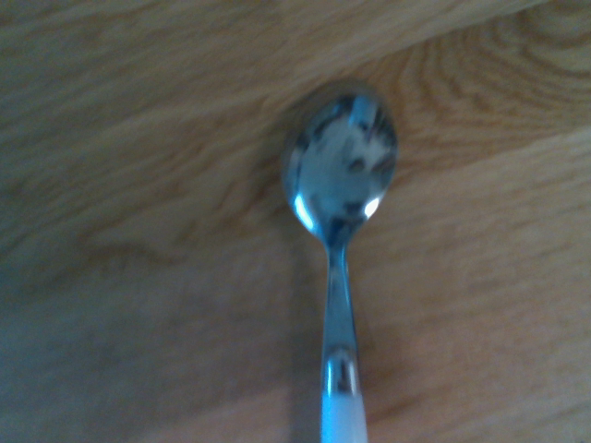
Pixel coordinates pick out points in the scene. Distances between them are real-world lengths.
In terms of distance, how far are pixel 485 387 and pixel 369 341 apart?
0.138ft

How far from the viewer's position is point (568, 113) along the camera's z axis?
21.2cm

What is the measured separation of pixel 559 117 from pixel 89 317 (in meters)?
0.193

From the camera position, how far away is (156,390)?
208mm

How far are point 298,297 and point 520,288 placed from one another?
0.080 m

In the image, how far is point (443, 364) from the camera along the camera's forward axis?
19.9 centimetres

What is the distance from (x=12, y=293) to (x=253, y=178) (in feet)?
0.339

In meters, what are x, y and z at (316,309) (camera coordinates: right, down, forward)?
(0.007, 0.035, 0.207)

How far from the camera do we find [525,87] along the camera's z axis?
0.707 ft

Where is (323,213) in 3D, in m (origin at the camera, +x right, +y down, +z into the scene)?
(0.009, -0.001, 0.195)

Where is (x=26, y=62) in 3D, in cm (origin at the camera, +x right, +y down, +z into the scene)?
(-11.3, -6.4, 23.6)

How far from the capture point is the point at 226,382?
0.206 m

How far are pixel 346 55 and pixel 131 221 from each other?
4.25 inches

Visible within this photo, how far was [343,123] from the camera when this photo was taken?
195 millimetres

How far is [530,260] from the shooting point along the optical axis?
20.3 centimetres

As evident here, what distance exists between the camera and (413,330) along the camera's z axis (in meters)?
0.203

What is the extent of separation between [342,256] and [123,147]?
100 millimetres

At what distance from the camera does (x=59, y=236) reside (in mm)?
222
